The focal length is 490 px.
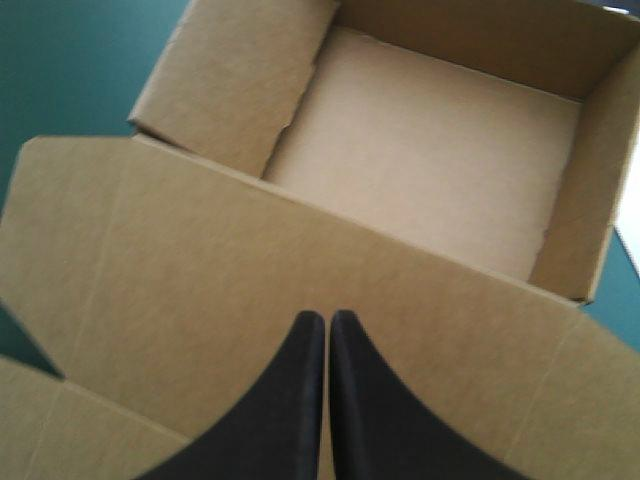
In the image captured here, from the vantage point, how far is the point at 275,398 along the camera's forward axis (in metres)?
0.081

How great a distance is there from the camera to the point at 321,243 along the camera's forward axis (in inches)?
8.41

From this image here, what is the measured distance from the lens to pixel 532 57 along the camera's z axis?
1.209 feet

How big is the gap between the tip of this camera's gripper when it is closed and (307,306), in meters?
0.093

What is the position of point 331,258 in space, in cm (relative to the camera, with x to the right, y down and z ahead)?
(0.5, 1.8, 21.3)

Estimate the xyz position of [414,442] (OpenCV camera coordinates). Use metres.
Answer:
(0.013, 0.031, 0.068)

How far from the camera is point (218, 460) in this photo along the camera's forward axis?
63 millimetres

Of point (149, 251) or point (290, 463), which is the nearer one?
point (290, 463)

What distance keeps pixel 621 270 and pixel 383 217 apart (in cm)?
17.9

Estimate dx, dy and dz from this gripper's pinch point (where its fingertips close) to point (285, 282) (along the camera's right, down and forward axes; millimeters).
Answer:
(-16, -3, 93)

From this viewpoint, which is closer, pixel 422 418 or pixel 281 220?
pixel 422 418

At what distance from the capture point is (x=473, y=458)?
0.209ft

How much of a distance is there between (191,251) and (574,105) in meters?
0.326

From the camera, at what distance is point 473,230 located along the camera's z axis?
36.7 cm

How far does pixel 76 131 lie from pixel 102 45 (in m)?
0.086

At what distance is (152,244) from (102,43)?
12.09 inches

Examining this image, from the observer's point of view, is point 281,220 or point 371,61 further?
point 371,61

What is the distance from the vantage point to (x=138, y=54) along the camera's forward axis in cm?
44.4

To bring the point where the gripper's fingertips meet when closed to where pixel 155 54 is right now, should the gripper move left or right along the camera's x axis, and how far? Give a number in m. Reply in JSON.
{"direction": "left", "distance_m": 0.147}

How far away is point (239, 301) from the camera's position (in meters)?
0.218

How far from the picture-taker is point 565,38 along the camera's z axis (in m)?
0.340

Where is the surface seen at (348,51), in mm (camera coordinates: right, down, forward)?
(25, -140, 419)

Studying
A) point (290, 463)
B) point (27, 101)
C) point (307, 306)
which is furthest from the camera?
point (27, 101)

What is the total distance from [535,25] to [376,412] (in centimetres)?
33.9

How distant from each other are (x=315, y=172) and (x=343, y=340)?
0.295 m

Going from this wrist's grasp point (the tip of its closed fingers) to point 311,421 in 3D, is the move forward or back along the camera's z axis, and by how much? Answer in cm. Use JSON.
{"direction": "back", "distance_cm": 4.7}

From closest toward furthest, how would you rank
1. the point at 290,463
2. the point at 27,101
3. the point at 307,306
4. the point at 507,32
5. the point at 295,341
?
the point at 290,463, the point at 295,341, the point at 307,306, the point at 507,32, the point at 27,101
